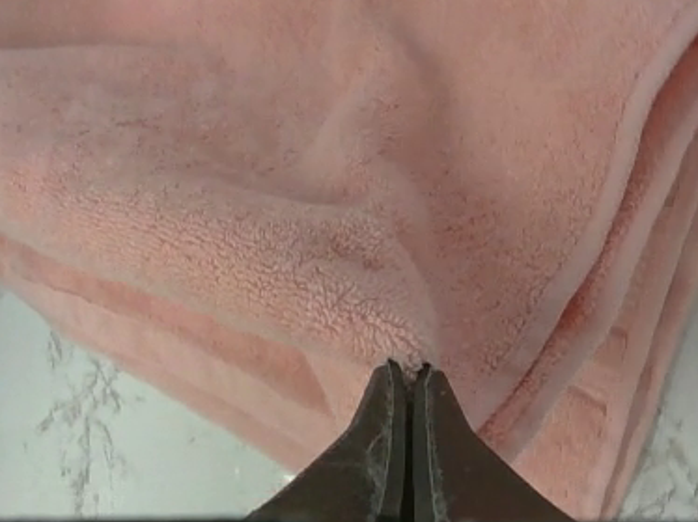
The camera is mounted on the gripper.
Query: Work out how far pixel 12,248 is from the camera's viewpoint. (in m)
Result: ~0.377 metres.
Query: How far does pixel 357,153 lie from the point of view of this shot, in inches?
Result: ~8.7 inches.
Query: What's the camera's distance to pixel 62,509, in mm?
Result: ~385 millimetres.
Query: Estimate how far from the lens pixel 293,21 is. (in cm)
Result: ~26.4 centimetres.
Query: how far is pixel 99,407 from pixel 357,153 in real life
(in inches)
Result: ~8.6 inches.
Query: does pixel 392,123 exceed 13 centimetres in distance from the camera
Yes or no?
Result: Yes.
